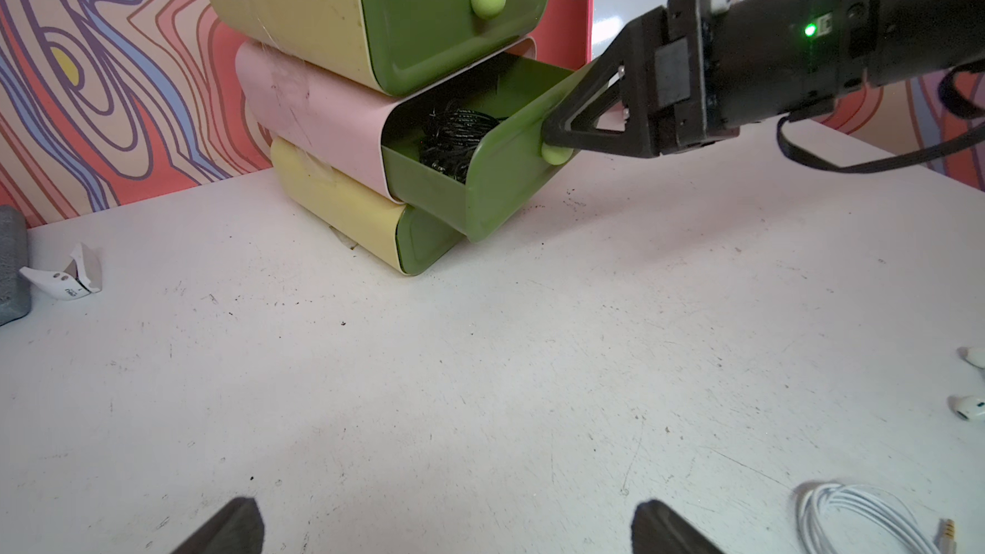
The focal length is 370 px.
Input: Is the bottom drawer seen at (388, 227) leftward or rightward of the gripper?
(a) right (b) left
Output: b
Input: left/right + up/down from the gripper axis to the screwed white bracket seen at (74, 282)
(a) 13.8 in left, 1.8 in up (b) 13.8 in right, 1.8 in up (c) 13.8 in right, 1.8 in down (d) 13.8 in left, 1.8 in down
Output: d
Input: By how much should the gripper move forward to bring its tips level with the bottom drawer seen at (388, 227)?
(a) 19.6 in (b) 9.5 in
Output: b
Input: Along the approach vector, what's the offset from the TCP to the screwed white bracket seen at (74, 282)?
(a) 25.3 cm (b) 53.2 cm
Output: a
